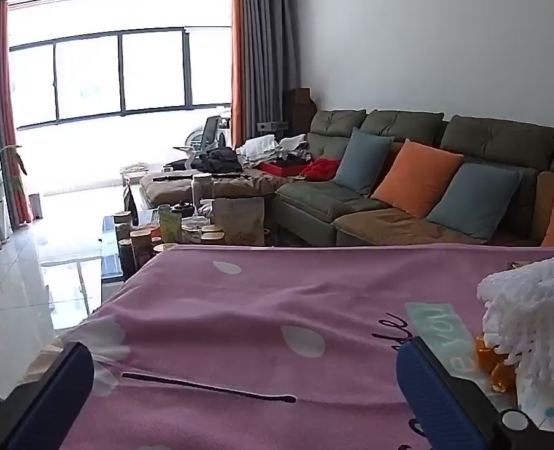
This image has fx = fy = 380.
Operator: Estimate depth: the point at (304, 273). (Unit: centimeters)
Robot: About 38.4 centimeters
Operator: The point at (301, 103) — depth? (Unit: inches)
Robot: About 133.5 inches
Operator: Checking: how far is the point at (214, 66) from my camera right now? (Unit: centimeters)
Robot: About 407.1 centimeters
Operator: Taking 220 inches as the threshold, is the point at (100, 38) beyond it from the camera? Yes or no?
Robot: No
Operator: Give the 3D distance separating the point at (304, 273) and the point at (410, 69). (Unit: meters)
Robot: About 2.302 meters
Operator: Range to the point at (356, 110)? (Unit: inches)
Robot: About 102.7 inches
